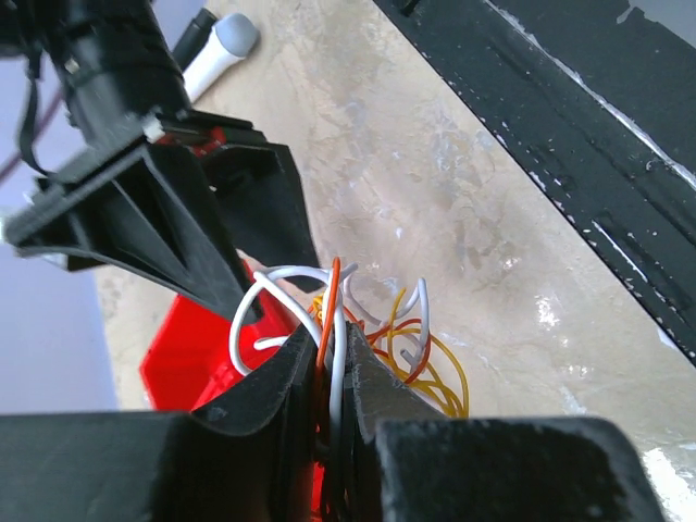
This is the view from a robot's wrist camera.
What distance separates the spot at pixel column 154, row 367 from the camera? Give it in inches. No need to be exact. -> Relative to the camera, the spot at pixel column 154, row 367 sits at a depth of 19 inches.
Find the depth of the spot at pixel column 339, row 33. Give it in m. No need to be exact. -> Seen from the camera, the spot at pixel column 339, row 33 lies at a depth of 0.44 metres.
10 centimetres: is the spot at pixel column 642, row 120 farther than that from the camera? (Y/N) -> Y.
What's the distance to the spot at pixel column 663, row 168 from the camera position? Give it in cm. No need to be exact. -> The distance from the camera to the spot at pixel column 663, row 168 is 25 centimetres.
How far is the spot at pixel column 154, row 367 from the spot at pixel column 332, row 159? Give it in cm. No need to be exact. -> The distance from the spot at pixel column 154, row 367 to the spot at pixel column 332, row 159 is 31 centimetres.
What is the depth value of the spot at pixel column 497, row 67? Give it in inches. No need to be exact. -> The spot at pixel column 497, row 67 lies at roughly 13 inches from the camera.
